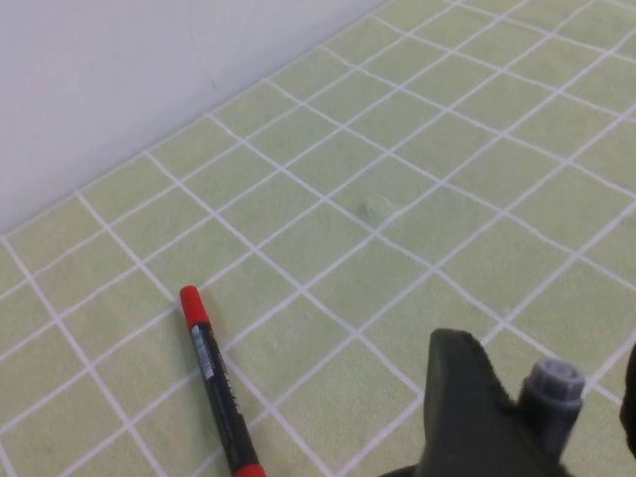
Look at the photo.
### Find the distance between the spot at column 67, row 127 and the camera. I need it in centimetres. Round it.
36

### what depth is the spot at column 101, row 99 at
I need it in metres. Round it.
0.37

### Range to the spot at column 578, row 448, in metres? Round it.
0.22

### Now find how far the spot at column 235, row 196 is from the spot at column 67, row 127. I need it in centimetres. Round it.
11

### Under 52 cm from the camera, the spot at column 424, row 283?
yes

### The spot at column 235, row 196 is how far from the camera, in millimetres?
346

